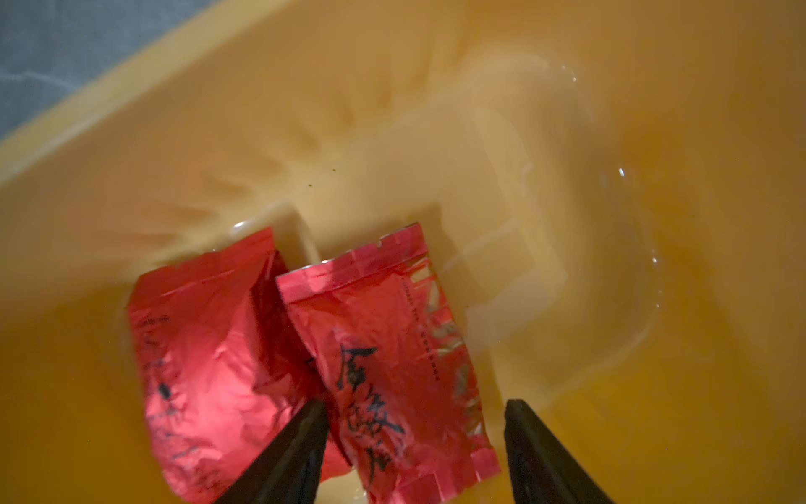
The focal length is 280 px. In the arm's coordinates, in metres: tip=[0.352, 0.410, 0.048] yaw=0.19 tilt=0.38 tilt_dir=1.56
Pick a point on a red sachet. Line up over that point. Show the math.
Red sachet: at (367, 305)
Where the gripper would land: (411, 403)
Error right in the image ≈ -0.015 m
Error up in the image ≈ 0.033 m
Image right, in the arm's axes = (cos(yaw), sin(yaw)) = (cos(0.19), sin(0.19)) = (0.982, 0.189)
Image up, in the arm's axes = (-sin(yaw), cos(yaw)) = (-0.189, 0.982)
Move = error right · image right + error up · image up = -0.015 · (0.982, 0.189) + 0.033 · (-0.189, 0.982) = (-0.021, 0.030) m
Goal = tip + move = (0.352, 0.410) + (-0.021, 0.030) = (0.331, 0.440) m
Length of the move = √((-0.021)² + 0.030²) = 0.037 m
Lined up before the move (within 0.02 m)? 0.037 ≥ 0.02, so no
